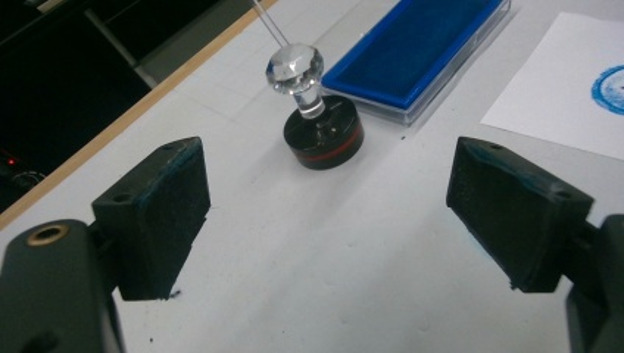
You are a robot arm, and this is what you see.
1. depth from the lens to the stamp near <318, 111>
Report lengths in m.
About 0.206 m
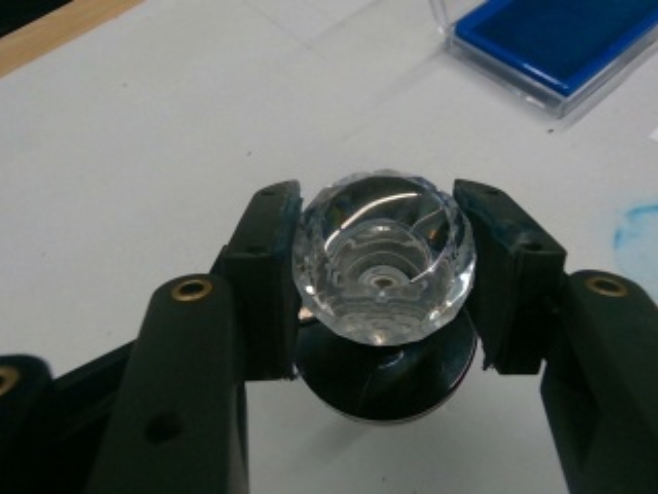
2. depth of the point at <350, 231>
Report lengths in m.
About 0.097 m
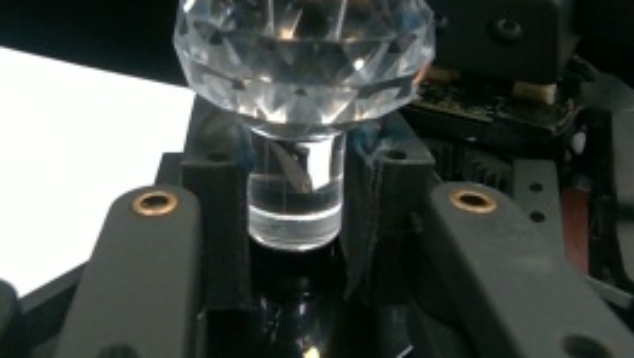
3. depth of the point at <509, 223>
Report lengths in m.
About 0.076 m
